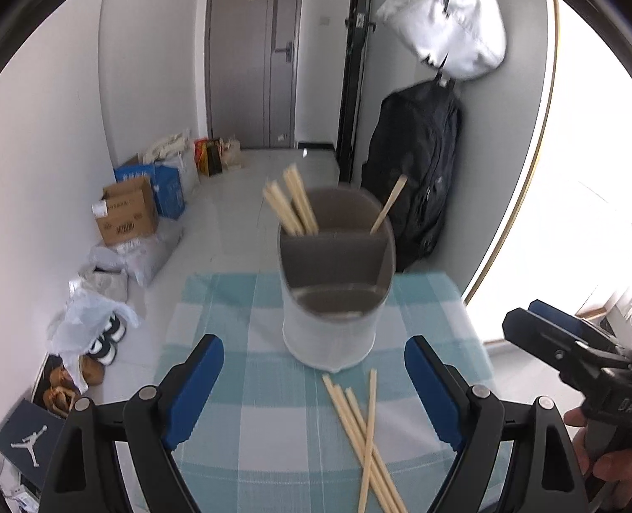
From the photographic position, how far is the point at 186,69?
1545 mm

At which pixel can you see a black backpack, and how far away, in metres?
(414, 175), 0.460 metres

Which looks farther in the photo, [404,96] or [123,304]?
[123,304]

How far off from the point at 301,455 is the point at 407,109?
0.585 meters

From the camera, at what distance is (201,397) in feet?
0.258

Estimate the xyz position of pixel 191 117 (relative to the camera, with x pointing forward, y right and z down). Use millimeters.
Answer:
(1876, -1104, -1264)

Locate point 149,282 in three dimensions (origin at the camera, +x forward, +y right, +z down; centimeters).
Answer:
(89.2, -67.7, 9.6)

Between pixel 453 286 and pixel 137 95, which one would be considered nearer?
pixel 453 286

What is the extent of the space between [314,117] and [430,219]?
6.942ft

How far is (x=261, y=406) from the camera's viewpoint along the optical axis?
0.792 feet

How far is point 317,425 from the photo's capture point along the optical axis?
9.05 inches

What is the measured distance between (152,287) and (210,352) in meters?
1.017

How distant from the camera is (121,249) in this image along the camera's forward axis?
2.856 feet

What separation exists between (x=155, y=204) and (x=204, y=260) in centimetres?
41.9

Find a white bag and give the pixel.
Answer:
(452, 32)

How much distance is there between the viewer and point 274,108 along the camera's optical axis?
7.001 ft

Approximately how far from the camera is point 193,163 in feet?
4.609

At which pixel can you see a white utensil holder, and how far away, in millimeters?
[330, 334], 233 millimeters

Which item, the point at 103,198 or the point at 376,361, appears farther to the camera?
the point at 103,198

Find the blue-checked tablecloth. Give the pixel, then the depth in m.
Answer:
(246, 405), 0.240 m

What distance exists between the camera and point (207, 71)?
1783mm
